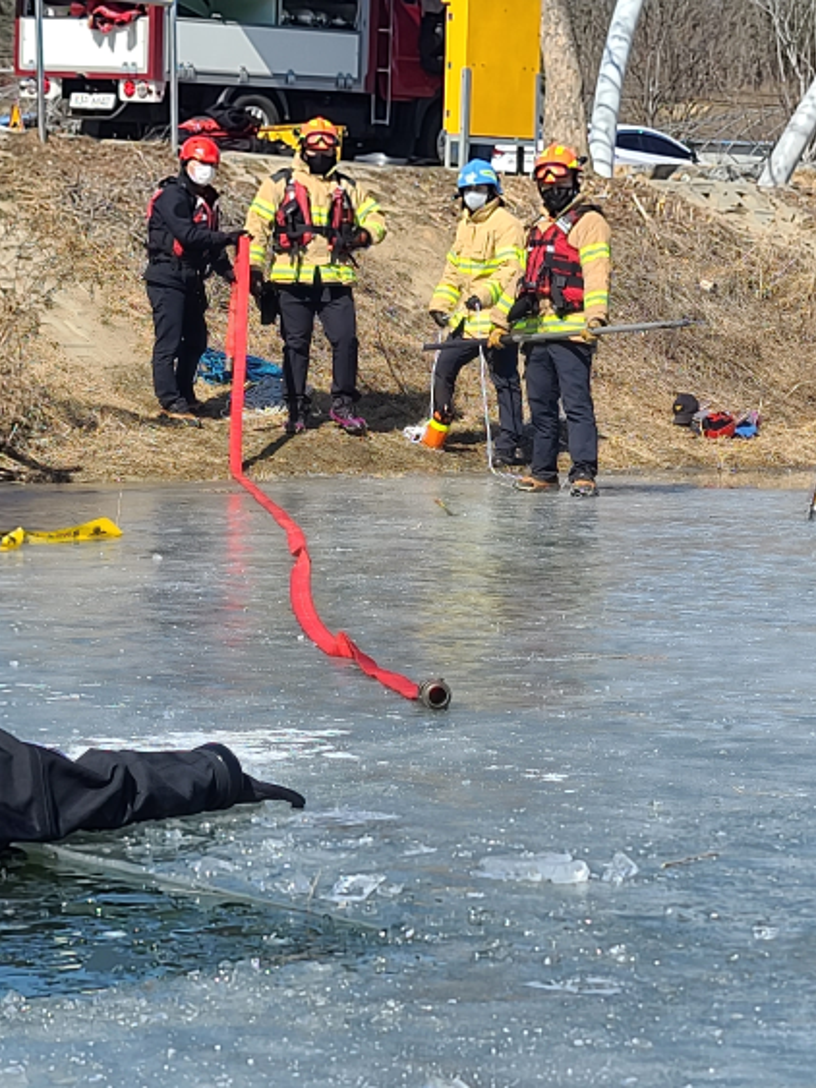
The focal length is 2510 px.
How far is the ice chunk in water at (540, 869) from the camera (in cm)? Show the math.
Endpoints: (478, 865), (591, 872)
Real size ≈ 23.0 cm
Size in pixels = √((591 − 478)² + (872 − 865)²) = 113 px
Distance from the camera = focal length × real size / size in pixels = 2510 × 23.0 / 113 = 510.9 cm
